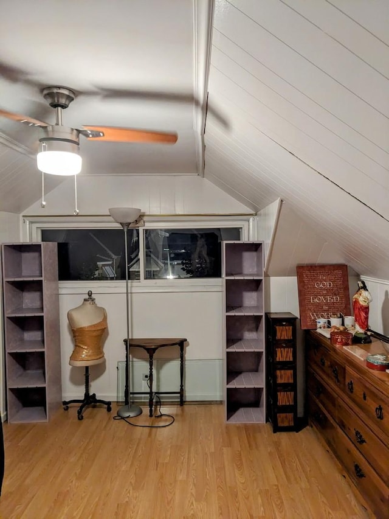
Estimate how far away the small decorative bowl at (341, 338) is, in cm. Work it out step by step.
Edges: (330, 338), (352, 338)
Actual size ≈ 16.5 cm
Size in the image = 352 − 330 = 22 px
Focal length ≈ 380 px
Depth = focal length × actual size ÷ size in the image = 380 × 16.5 ÷ 22 = 285.0 cm
